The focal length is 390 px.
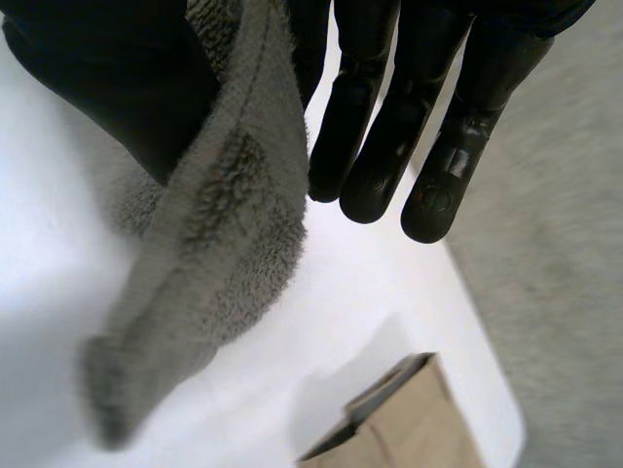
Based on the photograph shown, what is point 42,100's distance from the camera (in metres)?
0.310

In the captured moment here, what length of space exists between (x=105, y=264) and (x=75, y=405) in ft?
0.329

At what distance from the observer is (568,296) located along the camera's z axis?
0.612 metres

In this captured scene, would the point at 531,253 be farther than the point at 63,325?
Yes

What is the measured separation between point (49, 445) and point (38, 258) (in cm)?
12.2

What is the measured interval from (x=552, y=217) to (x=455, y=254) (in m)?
0.174

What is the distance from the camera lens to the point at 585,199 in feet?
1.894

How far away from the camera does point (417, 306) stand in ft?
1.888

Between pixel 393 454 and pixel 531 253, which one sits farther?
pixel 531 253

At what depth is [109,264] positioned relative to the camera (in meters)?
0.300

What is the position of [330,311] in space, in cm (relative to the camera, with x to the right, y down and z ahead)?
(2.6, 9.3, 44.5)

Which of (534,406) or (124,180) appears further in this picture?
(534,406)

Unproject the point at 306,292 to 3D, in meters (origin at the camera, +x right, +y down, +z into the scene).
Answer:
(-0.002, 0.068, 0.431)

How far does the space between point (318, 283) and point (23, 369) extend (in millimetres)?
285

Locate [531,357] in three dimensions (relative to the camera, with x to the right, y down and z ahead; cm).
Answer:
(39.0, 22.0, 66.2)

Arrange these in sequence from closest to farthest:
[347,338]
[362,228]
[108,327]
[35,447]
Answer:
1. [35,447]
2. [108,327]
3. [347,338]
4. [362,228]

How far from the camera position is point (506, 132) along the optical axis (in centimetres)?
63.2

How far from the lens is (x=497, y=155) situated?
0.647 metres

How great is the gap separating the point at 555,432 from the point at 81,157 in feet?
2.668

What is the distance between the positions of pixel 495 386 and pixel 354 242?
1.264 ft

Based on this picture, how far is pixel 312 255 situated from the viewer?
1.510 feet

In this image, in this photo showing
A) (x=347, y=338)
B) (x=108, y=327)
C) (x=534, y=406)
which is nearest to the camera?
(x=108, y=327)

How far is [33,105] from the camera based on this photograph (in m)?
0.304
